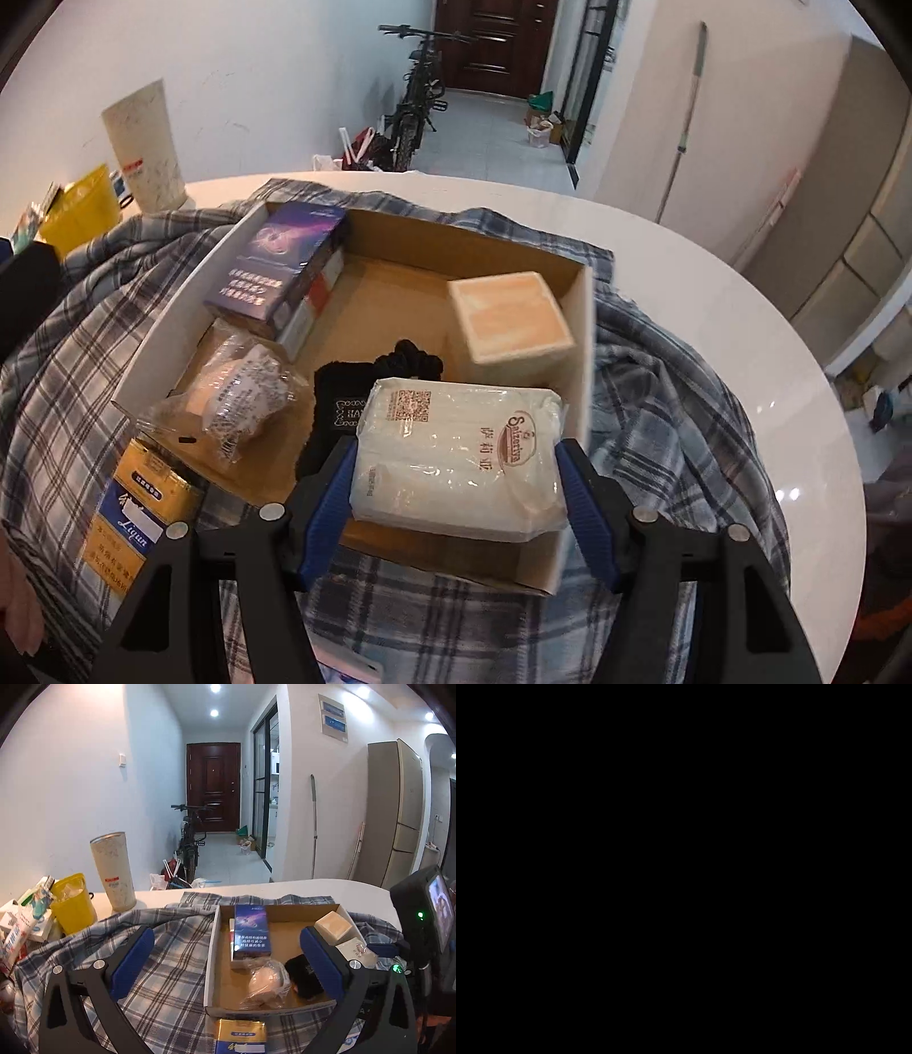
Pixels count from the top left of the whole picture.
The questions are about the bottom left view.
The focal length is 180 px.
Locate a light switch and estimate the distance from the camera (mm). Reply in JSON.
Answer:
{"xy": [123, 760], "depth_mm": 837}

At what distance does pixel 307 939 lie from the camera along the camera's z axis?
9.5cm

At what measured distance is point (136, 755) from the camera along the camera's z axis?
3.395ft

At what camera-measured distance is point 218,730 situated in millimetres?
2820

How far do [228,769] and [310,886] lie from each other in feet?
12.59

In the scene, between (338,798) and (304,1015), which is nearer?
(304,1015)

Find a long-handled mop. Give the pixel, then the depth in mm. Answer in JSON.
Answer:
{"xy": [315, 820], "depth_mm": 1342}

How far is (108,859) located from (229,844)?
10.039 feet

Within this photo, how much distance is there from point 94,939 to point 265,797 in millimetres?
2477

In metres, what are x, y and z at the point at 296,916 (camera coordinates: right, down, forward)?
(0.128, 0.075, 0.304)

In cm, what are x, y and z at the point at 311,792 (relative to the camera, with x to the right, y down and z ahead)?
(71.8, -71.6, 125.6)

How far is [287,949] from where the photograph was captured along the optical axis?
253 millimetres

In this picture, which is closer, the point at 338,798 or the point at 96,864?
the point at 96,864

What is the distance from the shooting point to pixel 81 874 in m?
0.32

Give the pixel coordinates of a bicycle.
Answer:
(190, 839)

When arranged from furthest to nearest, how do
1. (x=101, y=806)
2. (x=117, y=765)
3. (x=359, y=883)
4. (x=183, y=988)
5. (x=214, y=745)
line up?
(x=214, y=745) > (x=117, y=765) > (x=101, y=806) > (x=359, y=883) > (x=183, y=988)

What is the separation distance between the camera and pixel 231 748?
317.9 centimetres

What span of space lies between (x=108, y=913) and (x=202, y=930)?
233mm

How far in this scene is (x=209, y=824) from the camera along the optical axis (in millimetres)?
3957

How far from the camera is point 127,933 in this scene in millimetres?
238
